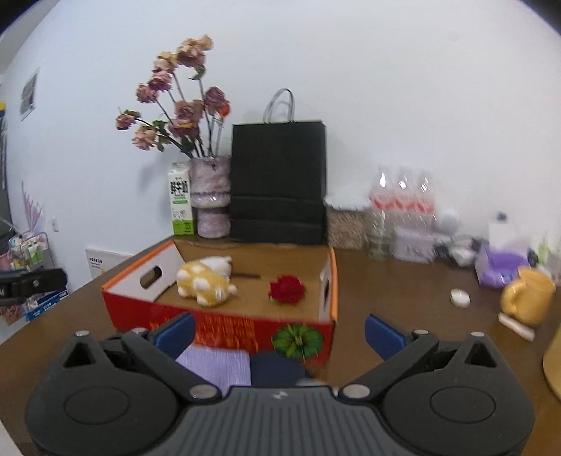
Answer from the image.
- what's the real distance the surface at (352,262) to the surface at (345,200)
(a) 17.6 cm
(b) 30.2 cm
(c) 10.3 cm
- a
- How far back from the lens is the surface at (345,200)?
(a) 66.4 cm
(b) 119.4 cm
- a
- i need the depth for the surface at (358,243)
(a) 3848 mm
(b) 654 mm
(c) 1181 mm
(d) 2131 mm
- b
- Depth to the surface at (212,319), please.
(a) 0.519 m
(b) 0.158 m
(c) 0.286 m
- c
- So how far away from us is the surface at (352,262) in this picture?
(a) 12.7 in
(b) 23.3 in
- b
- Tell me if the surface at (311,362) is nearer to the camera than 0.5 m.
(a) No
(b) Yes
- b
